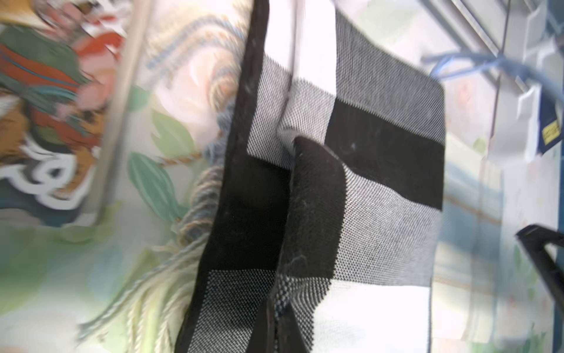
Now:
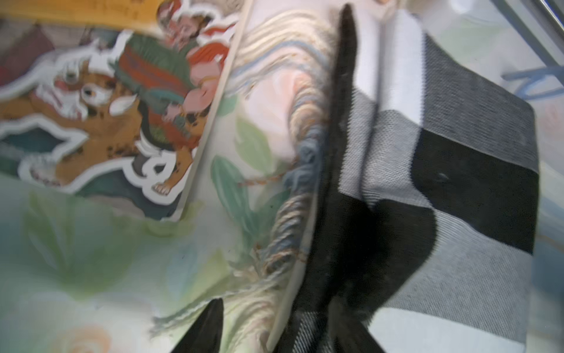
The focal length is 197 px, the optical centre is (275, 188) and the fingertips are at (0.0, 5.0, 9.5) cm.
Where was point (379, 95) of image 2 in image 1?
[293, 66]
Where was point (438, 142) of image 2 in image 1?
[353, 113]
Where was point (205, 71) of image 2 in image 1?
[99, 63]
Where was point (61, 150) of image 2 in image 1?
out of view
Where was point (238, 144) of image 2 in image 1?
[157, 139]
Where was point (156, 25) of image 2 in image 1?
[31, 14]
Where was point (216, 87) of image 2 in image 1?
[113, 80]
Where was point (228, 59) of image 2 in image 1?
[129, 49]
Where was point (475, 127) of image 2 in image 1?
[387, 100]
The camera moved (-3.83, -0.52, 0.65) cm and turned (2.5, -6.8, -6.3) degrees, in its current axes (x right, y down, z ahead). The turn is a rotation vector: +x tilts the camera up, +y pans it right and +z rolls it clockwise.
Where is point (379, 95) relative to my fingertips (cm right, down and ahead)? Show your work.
Match in image 1: (293, 66)
Lens distortion: small
With the camera's turn undone = (293, 66) rotated by (-2.5, 6.8, 6.3) degrees = (329, 79)
Disparity in x = 329 - 379 = -50 px
Pixels from centre = 329 - 275 = 54 px
Depth = (focal length * move right - pixels from centre * move ahead) / disparity = (197 * (-3.83) - 54 * 0.65) / (-50) = (-754.51 - 35.1) / (-50) = -789.61 / (-50) = 15.8 cm
Right of the camera ~ 8.3 cm
Down from the camera ~ -7.0 cm
From the fingertips = (right, down, depth) - fingertips = (8.3, -7.0, 15.8) - (0.0, 5.0, 9.5) = (8.3, -12.0, 6.3) cm
Between the fingers? no
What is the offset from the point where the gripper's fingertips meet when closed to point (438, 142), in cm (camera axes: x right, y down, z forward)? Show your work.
Match in image 1: (353, 113)
Lens distortion: small
With the camera's turn undone = (353, 113) rotated by (-2.5, 6.8, 6.3) degrees = (388, 129)
Disparity in x = 388 - 438 = -50 px
Pixels from centre = 388 - 275 = 113 px
Depth = (focal length * move right - pixels from centre * move ahead) / disparity = (197 * (-3.83) - 113 * 0.65) / (-50) = (-754.51 - 73.45) / (-50) = -827.96 / (-50) = 16.6 cm
Right of the camera ~ 13.8 cm
Down from the camera ~ -3.7 cm
From the fingertips = (right, down, depth) - fingertips = (13.8, -3.7, 16.6) - (0.0, 5.0, 9.5) = (13.8, -8.7, 7.1) cm
Between the fingers? no
